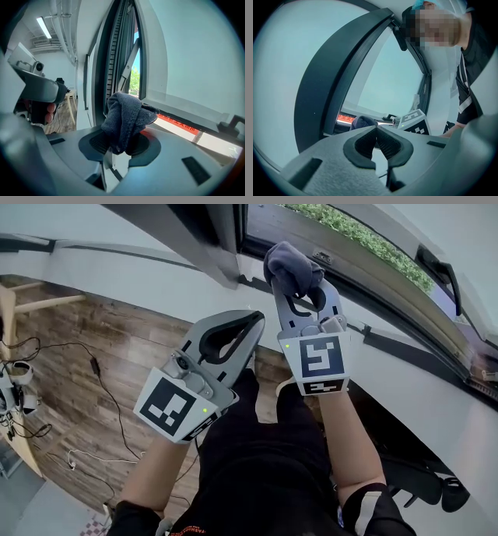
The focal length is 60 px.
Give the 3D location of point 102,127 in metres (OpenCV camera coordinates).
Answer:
(-0.029, 0.045, 0.075)

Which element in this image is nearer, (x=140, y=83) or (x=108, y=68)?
(x=108, y=68)

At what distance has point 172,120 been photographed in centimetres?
15.9

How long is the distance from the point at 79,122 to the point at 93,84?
1544 millimetres

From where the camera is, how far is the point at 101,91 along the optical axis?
182 millimetres

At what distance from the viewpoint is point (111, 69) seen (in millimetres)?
155

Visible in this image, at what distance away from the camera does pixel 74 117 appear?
1290 mm

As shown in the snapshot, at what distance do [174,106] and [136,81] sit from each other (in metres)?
0.187

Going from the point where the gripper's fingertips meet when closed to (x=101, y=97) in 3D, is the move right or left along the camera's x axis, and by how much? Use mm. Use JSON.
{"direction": "left", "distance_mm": 62}

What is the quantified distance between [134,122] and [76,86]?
344.1 cm

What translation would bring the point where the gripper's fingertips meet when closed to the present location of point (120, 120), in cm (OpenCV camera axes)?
(0.4, -1.8, -2.6)

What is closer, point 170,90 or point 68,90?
point 170,90

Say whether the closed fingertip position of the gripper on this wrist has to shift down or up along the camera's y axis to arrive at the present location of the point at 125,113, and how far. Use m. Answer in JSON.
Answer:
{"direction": "up", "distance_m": 0.030}

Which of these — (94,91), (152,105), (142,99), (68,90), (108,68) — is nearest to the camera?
(108,68)

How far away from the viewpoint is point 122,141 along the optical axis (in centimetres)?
6.9

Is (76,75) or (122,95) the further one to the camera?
(76,75)

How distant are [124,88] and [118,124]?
0.627 ft

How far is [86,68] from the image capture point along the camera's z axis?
1.501 m

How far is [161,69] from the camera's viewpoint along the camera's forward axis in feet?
0.632

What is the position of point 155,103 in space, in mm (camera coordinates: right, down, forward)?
(143, 31, 228)

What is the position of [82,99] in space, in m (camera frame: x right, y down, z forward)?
(-1.770, 0.128, 2.247)

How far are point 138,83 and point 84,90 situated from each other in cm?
201.0

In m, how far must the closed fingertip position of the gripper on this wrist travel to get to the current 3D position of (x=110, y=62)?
0.158

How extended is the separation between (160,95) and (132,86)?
12.8cm

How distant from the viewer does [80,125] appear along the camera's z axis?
1117 mm

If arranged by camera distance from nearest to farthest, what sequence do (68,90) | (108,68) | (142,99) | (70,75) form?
(108,68), (142,99), (68,90), (70,75)

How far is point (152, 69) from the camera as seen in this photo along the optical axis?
0.722 feet
